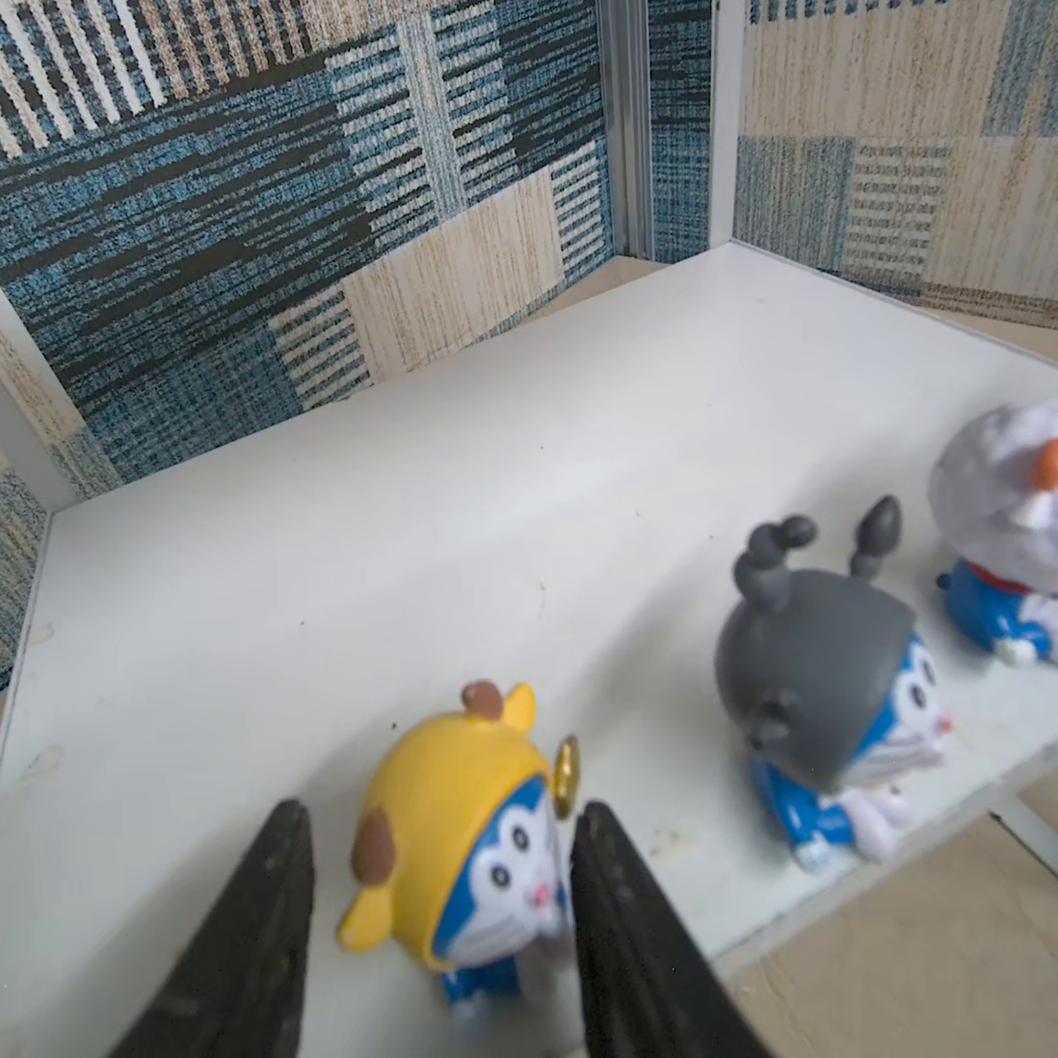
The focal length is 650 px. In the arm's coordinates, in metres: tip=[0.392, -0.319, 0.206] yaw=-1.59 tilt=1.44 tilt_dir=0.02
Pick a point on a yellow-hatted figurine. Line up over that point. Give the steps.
Yellow-hatted figurine: pixel (448, 770)
Spot straight below the gripper: (451, 841)
Offset right in the picture ≈ 0.003 m
Offset up in the picture ≈ 0.000 m
Picture right, in the arm's axes = (cos(yaw), sin(yaw)) = (cos(-1.59), sin(-1.59)) = (-0.019, -1.000)
Picture up, in the arm's axes = (-sin(yaw), cos(yaw)) = (1.000, -0.019)
Move = offset right × picture right + offset up × picture up = 0.003 × (-0.019, -1.000) + 0.000 × (1.000, -0.019) = (0.000, -0.003) m
New position = tip + move = (0.392, -0.319) + (0.000, -0.003) = (0.392, -0.322) m
Length of the move = √(0.000² + (-0.003)²) = 0.003 m
Lined up before the move (within 0.02 m)? 0.003 < 0.02, so yes
